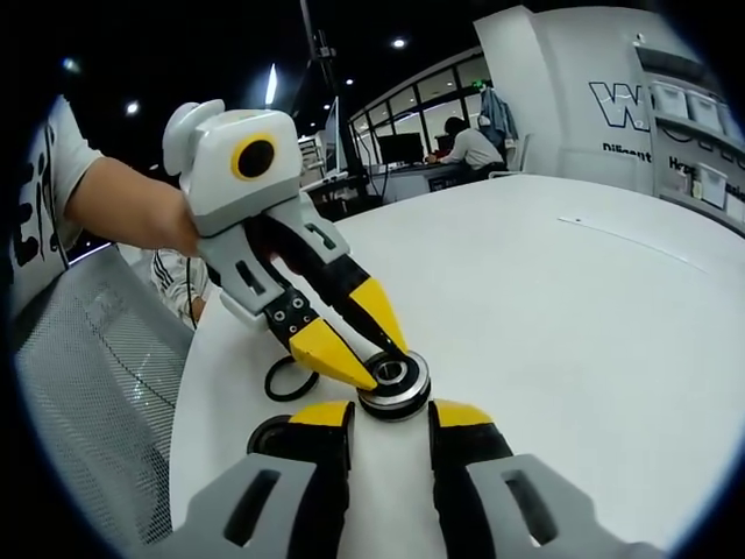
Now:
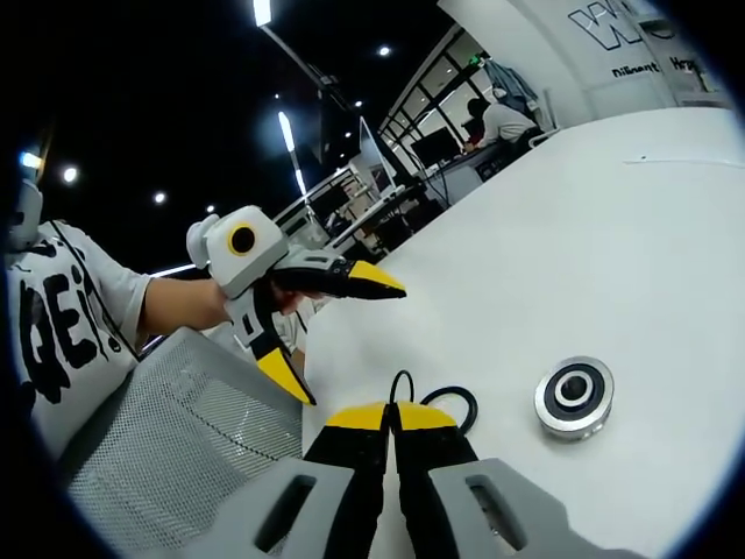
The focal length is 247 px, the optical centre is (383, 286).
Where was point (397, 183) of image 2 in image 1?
[342, 169]
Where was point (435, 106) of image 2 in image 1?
[420, 111]
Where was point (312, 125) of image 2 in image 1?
[290, 89]
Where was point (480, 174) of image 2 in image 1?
[430, 185]
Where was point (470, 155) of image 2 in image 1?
[429, 166]
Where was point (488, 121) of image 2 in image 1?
[459, 142]
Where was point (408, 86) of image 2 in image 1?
[403, 83]
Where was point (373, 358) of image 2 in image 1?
hidden
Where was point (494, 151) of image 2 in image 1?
[452, 171]
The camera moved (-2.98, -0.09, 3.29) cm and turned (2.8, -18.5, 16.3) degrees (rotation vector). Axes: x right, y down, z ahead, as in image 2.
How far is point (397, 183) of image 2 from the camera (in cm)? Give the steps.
In image 1: (342, 169)
Lens distortion: too large to triangulate
Estimated depth ~ 63.9 cm
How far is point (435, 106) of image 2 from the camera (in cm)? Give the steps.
In image 1: (420, 111)
Lens distortion: too large to triangulate
Estimated depth ~ 328.3 cm
